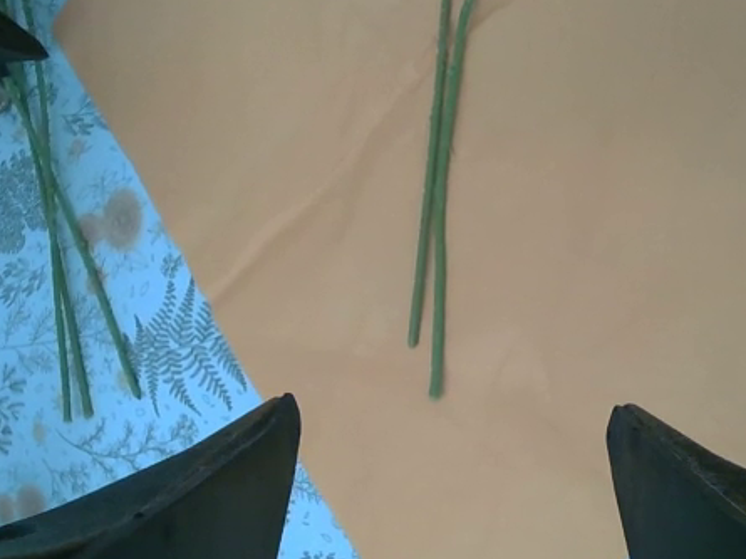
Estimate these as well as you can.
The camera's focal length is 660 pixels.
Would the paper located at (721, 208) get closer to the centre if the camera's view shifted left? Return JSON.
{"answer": "no"}
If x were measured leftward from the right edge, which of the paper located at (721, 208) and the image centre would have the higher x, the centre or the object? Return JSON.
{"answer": "the centre"}
